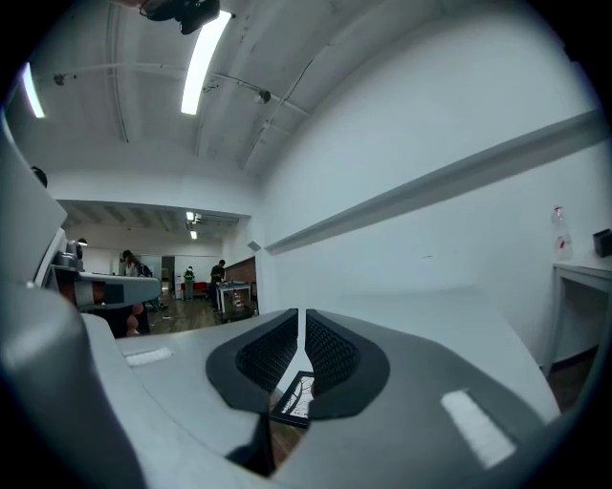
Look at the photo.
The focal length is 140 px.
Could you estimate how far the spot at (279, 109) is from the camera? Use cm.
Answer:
142.1
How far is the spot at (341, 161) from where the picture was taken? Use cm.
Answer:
114.9
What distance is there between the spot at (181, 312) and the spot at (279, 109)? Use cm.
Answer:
495.2
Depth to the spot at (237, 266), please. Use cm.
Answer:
435.5
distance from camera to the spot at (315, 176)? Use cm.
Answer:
142.6
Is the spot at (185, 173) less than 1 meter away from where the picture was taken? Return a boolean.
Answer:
false
